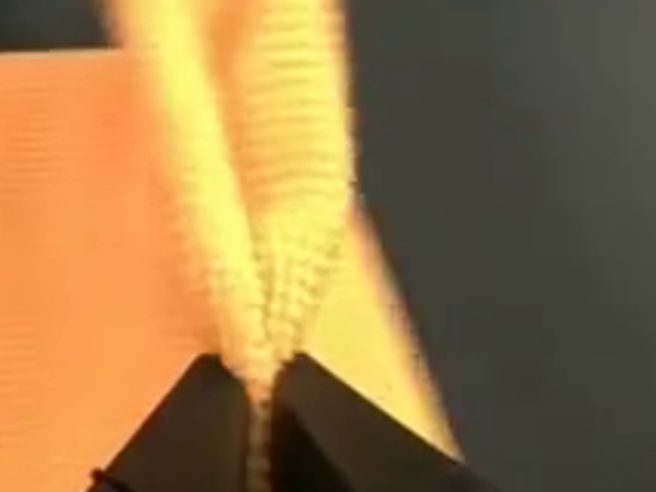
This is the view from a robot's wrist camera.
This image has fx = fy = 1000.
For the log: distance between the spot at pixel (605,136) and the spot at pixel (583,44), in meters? 0.031 meters
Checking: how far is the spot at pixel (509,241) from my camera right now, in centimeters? 22.4 centimeters
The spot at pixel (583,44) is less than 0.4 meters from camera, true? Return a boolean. true
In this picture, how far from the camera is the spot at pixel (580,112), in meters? 0.255 meters
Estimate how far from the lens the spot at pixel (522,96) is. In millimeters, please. 251 millimeters
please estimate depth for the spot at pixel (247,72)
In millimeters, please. 115 millimeters
